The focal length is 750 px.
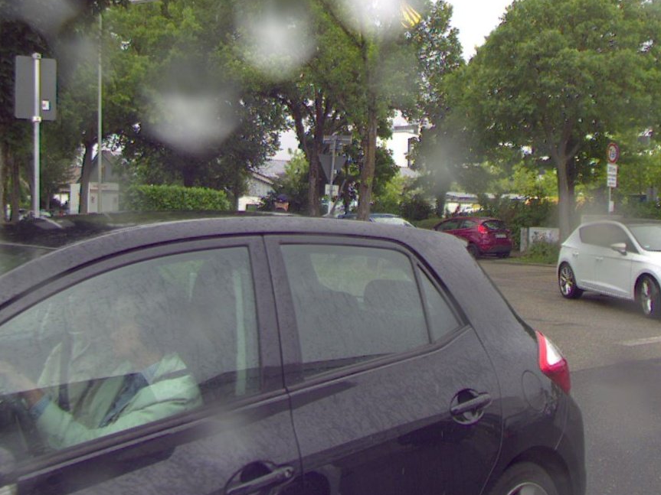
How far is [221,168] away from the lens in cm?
4960

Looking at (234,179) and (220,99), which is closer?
(220,99)

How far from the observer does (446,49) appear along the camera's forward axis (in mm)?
35152

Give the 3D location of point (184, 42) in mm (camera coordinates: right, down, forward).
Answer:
(-6325, -8502, 31608)

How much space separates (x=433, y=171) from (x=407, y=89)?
729cm

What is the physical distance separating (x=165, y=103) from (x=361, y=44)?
13.6 m

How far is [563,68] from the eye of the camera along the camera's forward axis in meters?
21.9

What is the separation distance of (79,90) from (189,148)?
19.7m

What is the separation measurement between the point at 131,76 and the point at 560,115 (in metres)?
16.5

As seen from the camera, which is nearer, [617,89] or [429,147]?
[617,89]

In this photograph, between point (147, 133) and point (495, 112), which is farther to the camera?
point (147, 133)

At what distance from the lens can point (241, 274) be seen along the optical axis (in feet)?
8.30

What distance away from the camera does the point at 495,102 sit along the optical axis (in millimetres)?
22102

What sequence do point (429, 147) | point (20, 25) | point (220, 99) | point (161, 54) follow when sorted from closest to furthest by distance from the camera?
point (20, 25)
point (161, 54)
point (220, 99)
point (429, 147)

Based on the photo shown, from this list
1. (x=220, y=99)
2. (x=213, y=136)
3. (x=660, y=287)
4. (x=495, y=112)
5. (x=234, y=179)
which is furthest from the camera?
(x=234, y=179)

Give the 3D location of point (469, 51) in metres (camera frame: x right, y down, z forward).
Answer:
(4.46, -6.14, 24.68)

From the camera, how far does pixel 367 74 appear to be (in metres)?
17.6

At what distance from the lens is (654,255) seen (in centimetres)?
1192

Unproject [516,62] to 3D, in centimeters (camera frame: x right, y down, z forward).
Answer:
(519, -505, 2159)

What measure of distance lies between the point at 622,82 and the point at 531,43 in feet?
8.71

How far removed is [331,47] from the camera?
1683 cm

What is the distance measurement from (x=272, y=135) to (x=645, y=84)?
104 ft

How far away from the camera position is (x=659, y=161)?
4502 centimetres
